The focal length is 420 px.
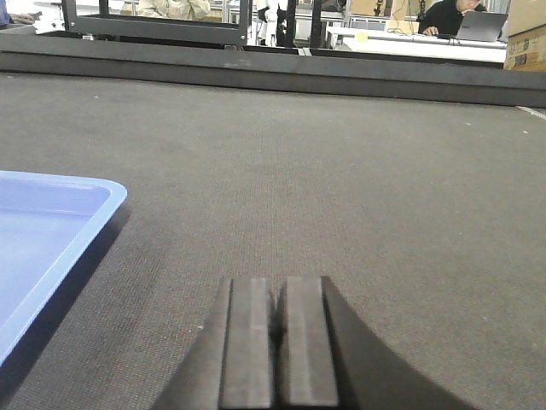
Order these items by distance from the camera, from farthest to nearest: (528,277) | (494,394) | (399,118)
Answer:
(399,118) → (528,277) → (494,394)

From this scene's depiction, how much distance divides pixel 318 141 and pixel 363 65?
36.8cm

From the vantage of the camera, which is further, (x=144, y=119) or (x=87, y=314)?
(x=144, y=119)

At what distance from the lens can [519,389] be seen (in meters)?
0.266

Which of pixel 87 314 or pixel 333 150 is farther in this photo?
pixel 333 150

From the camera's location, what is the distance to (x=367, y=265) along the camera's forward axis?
0.378 meters

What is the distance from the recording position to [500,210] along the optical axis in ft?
1.602

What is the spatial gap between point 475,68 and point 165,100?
68.9 centimetres

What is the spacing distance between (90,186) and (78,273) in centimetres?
10.6

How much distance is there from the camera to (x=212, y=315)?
3.82 inches

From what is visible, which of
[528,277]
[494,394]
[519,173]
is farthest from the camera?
[519,173]

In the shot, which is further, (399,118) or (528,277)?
(399,118)

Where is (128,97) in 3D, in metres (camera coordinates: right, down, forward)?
(-0.282, -0.183, 0.837)

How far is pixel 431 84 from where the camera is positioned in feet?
3.190

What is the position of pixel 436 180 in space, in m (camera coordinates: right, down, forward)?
(0.217, -0.014, 0.560)

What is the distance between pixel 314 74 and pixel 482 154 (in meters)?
0.432

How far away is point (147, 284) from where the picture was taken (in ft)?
1.105

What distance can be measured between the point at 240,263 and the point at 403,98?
0.761 meters

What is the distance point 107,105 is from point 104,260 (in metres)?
0.501

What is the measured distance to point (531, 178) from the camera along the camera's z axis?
58.4 centimetres

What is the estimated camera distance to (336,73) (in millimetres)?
965

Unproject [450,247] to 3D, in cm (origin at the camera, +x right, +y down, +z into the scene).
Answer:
(17.3, 5.5, 41.2)

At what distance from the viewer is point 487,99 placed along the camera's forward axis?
38.70 inches
